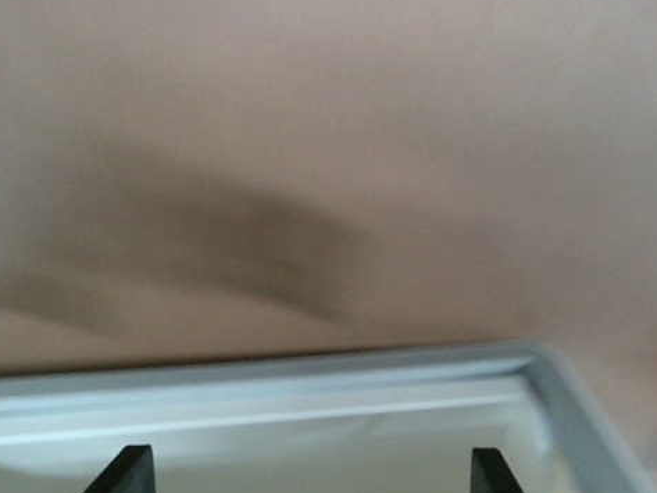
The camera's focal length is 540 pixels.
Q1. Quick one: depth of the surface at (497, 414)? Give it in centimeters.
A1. ~22.4 centimeters.

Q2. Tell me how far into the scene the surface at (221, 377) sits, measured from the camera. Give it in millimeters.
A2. ~216 millimeters.

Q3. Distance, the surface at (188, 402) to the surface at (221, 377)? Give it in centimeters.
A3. ~1.6 centimeters.

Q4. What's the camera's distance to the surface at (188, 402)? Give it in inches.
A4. ~8.2 inches.

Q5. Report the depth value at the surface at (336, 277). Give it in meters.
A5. ~0.209 meters.

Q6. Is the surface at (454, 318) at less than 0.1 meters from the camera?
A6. No.

